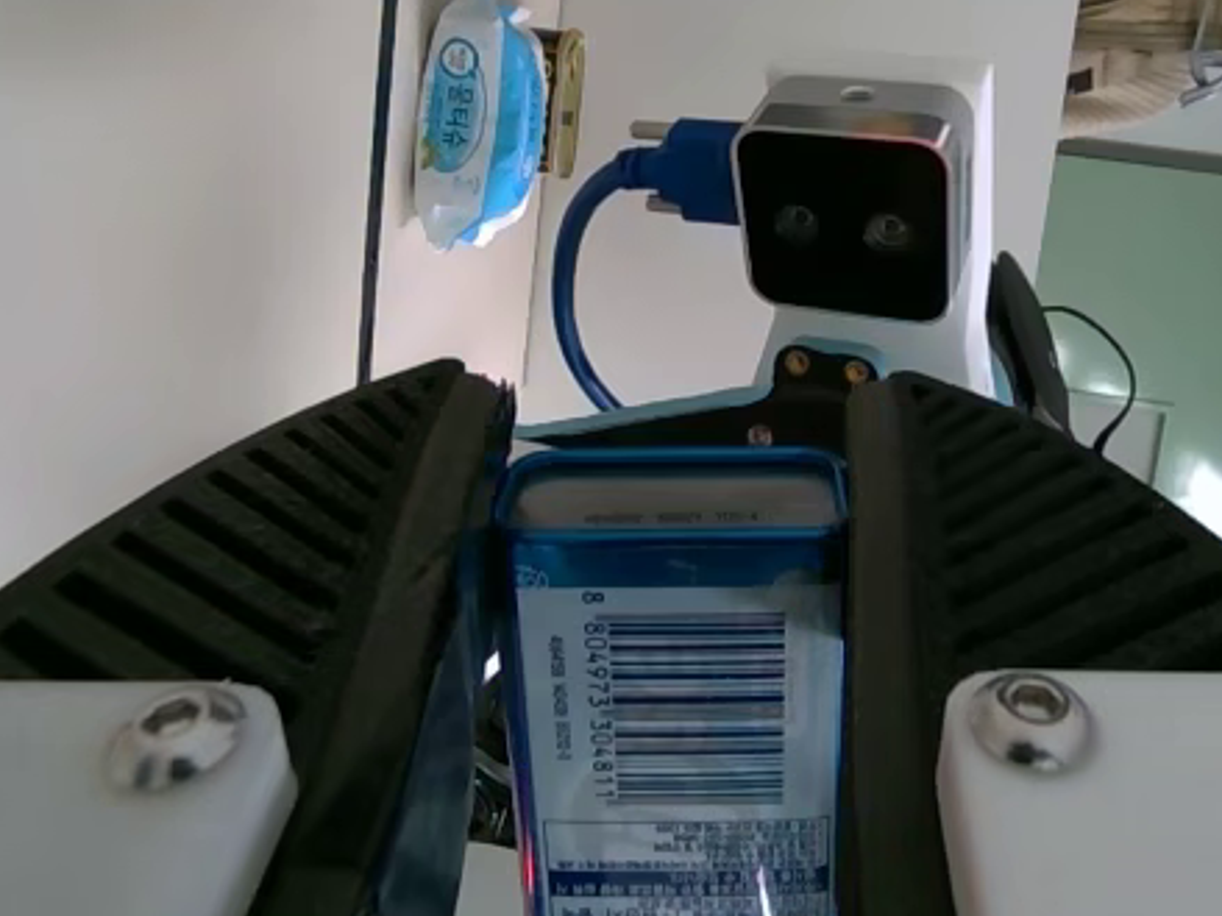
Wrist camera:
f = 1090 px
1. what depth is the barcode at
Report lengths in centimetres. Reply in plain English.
The barcode sits about 10.8 cm away.
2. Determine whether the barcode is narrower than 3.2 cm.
yep
